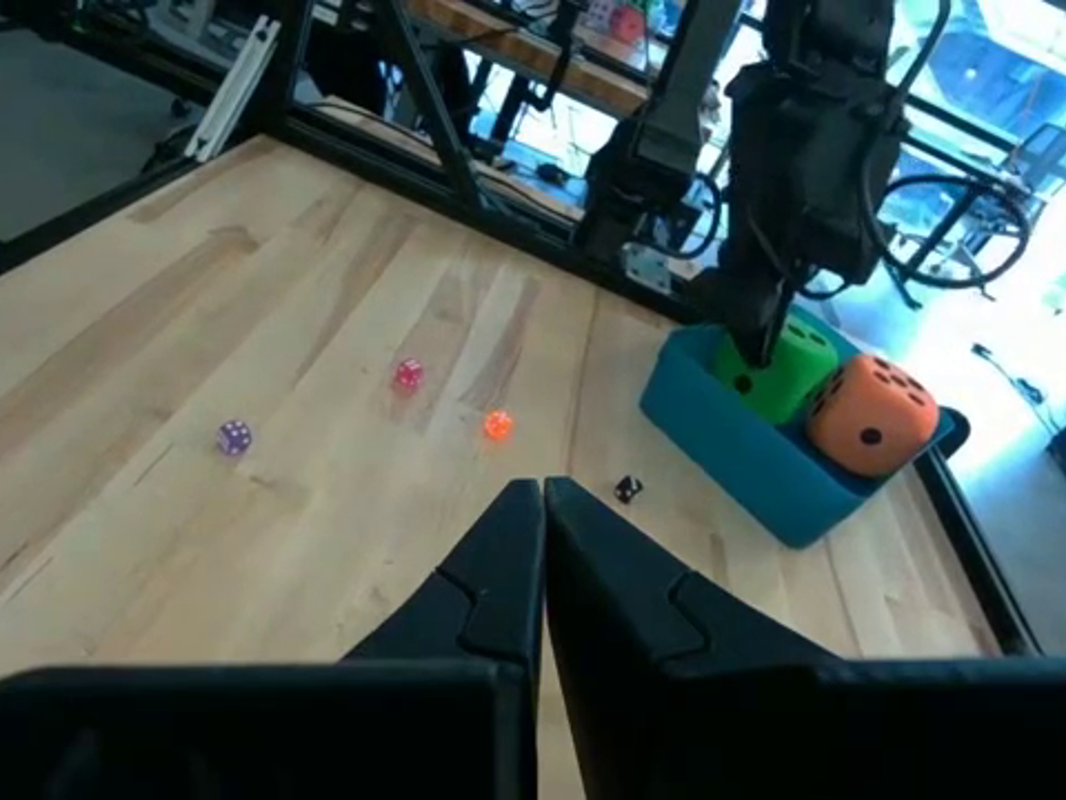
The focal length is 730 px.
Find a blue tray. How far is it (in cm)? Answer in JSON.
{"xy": [793, 490], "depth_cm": 50.2}
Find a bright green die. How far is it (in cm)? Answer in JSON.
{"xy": [773, 387], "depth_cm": 62.5}
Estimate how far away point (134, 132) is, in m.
2.444
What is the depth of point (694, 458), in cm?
56.1
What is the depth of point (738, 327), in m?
0.495
